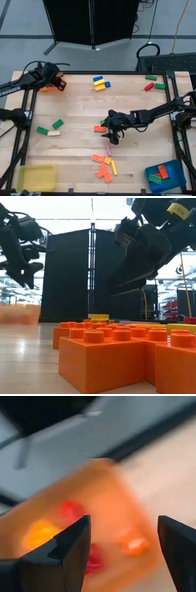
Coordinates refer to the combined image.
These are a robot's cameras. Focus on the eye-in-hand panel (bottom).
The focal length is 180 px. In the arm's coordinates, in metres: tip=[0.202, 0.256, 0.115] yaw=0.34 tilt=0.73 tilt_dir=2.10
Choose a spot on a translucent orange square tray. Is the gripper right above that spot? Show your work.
Translucent orange square tray: at (107, 513)
Going straight down, the gripper lands at: (131, 544)
Gap right in the image ≈ -0.031 m
Gap up in the image ≈ 0.043 m
Image right, in the arm's axes = (cos(yaw), sin(yaw)) = (cos(0.34), sin(0.34)) = (0.943, 0.333)
Image up, in the arm's axes = (-sin(yaw), cos(yaw)) = (-0.333, 0.943)
Move = gap right × image right + gap up × image up = -0.031 × (0.943, 0.333) + 0.043 × (-0.333, 0.943) = (-0.044, 0.030) m
Goal = tip + move = (0.202, 0.256) + (-0.044, 0.030) = (0.158, 0.286) m
Distance to move = √((-0.044)² + 0.030²) = 0.053 m
Lined up (within 0.02 m)? 0.053 ≥ 0.02, so no
